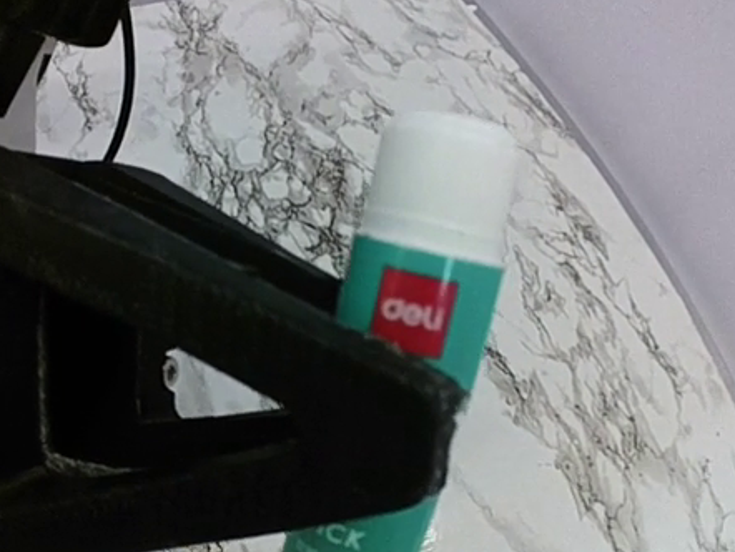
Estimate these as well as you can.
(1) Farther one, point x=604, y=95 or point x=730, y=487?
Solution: point x=604, y=95
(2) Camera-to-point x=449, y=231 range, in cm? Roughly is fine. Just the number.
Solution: 6
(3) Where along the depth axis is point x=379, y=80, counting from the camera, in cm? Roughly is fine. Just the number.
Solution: 56
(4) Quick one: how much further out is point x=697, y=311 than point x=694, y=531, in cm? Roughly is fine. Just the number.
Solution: 12
